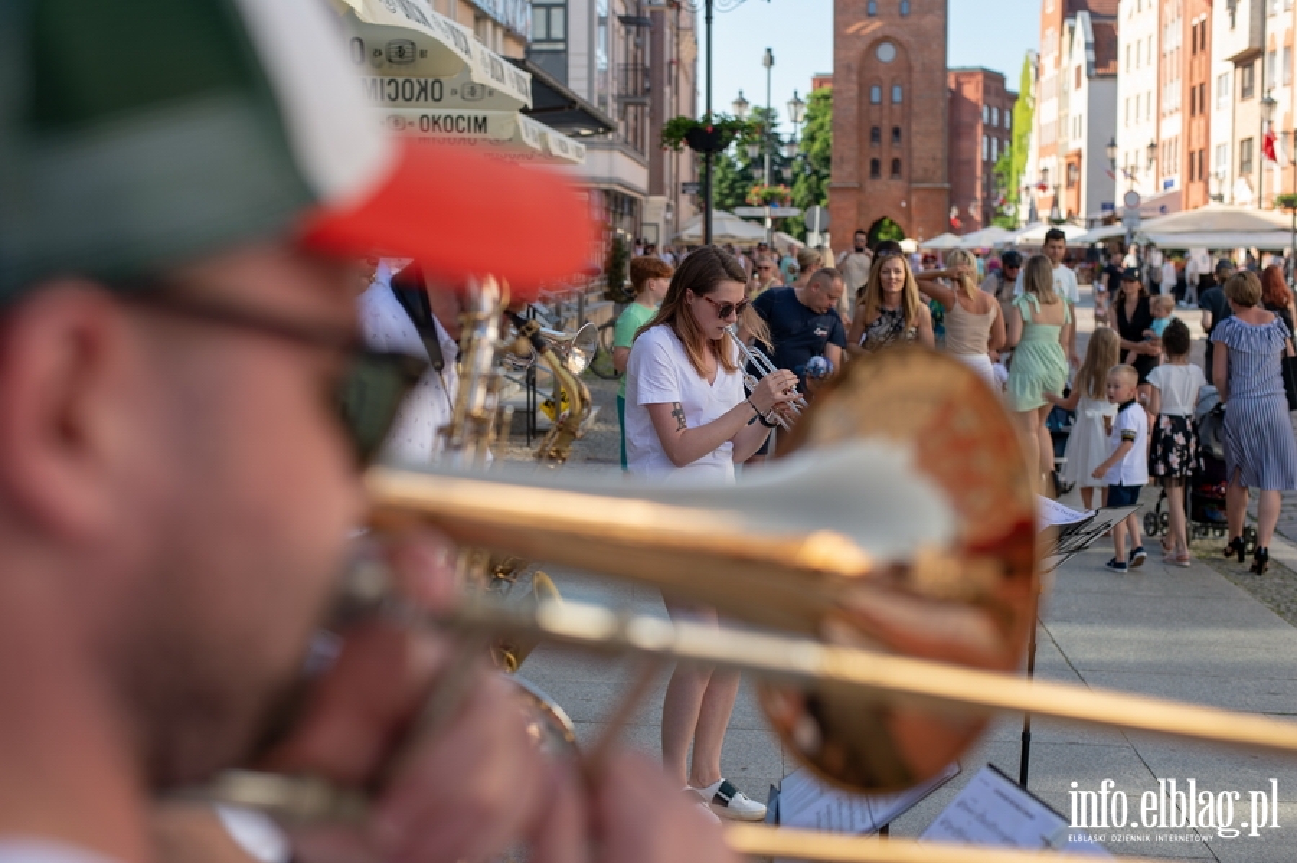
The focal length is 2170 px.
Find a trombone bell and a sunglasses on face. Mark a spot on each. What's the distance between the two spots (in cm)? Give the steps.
Trombone bell: at (812, 546), depth: about 117.2 cm
Sunglasses on face: at (355, 379), depth: about 109.3 cm
Difference across the image: about 25.2 cm
Depth difference = 117.2 - 109.3 = 7.9 cm
Straight-line distance = sqrt(difference across the image^2 + depth difference^2) = sqrt(25.2^2 + 7.9^2) = 26.4 cm
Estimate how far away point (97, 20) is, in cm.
102.9
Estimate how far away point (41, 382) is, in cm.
102.8
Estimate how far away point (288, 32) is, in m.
1.052
